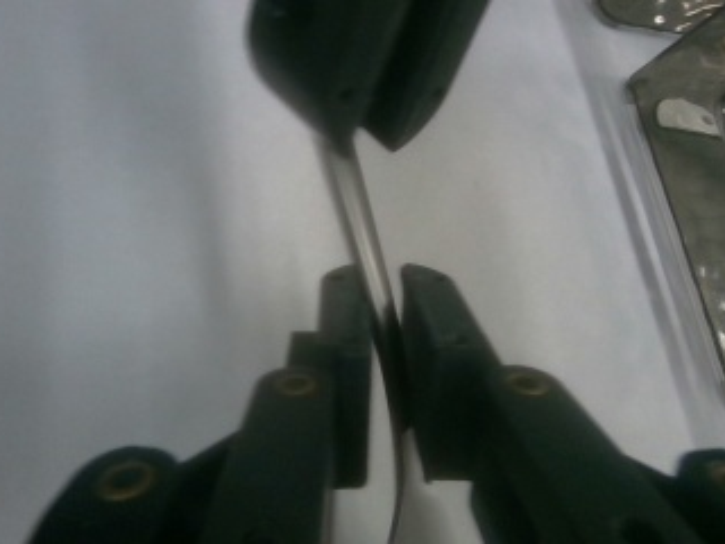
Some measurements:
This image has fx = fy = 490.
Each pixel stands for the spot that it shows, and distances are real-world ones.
pixel (483, 155) ↔ pixel (483, 379) distance = 126 millimetres
farthest of pixel (535, 400) and pixel (266, 94) = pixel (266, 94)
3D distance between pixel (266, 94) and pixel (53, 440) = 111 millimetres
pixel (254, 148) depth = 145 millimetres
viewer distance to pixel (483, 379) = 71 millimetres
closer one (pixel (186, 323), pixel (483, 155)) = pixel (186, 323)
distance from camera to pixel (53, 440) = 105 millimetres
